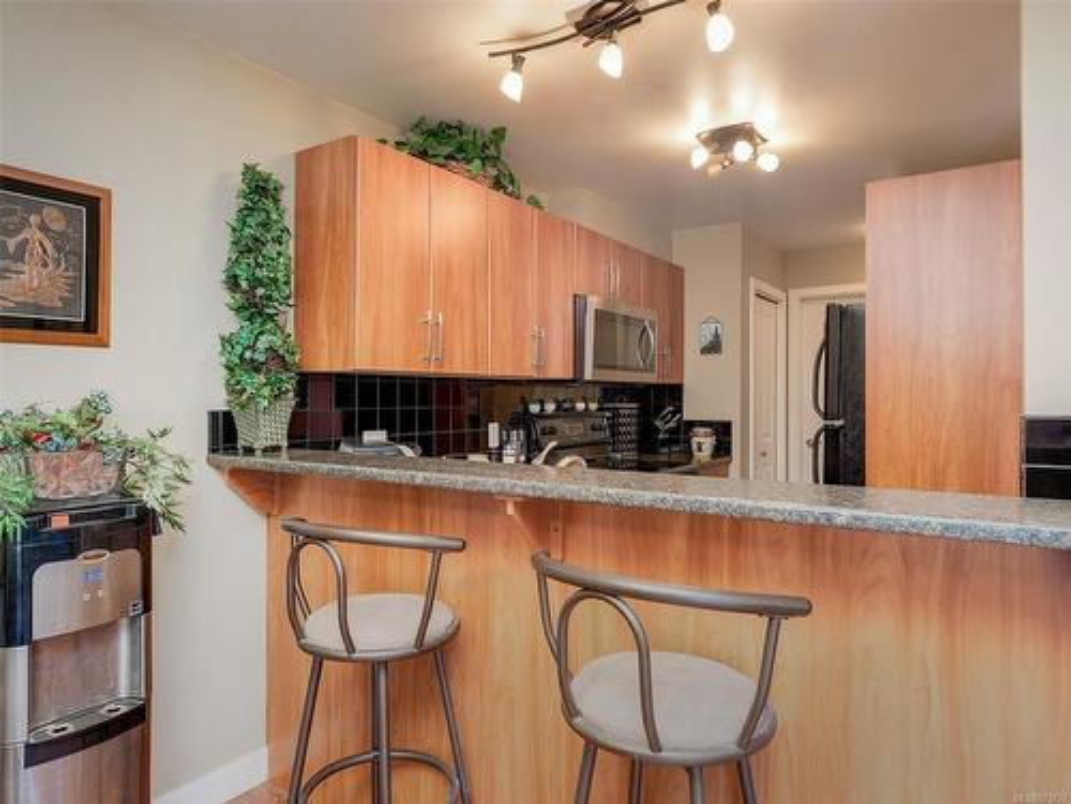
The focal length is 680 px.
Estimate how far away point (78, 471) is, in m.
1.545
